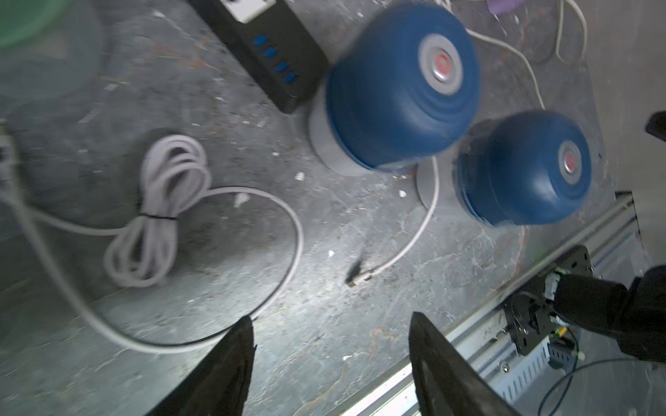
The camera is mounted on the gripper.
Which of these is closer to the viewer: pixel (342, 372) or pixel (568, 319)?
pixel (342, 372)
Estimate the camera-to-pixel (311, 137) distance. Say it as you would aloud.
twenty centimetres
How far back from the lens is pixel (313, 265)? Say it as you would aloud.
twenty-one centimetres
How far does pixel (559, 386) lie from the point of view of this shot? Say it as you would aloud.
thirty-three centimetres
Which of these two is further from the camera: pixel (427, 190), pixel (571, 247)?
pixel (571, 247)
